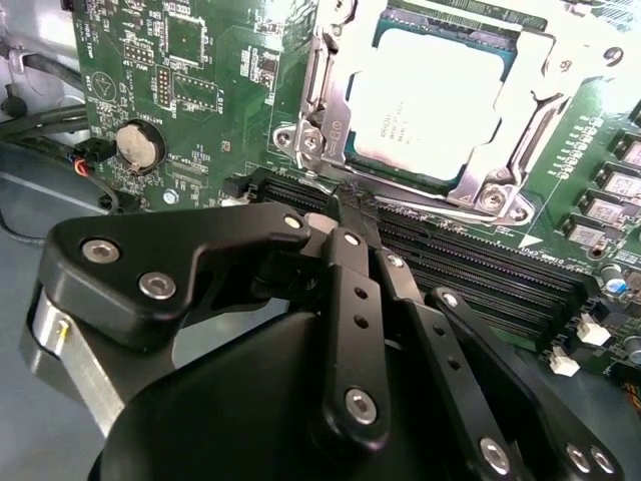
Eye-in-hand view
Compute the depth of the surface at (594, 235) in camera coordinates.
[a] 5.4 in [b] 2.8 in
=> [a] 5.4 in
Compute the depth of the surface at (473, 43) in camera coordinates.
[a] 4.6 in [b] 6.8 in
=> [a] 4.6 in
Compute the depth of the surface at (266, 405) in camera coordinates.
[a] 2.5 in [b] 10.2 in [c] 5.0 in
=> [a] 2.5 in
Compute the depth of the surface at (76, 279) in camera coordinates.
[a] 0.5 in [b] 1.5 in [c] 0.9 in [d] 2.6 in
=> [d] 2.6 in
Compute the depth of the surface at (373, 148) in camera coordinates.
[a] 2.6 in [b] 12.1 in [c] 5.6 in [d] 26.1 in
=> [c] 5.6 in
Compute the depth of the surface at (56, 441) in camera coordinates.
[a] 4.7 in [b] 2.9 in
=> [a] 4.7 in
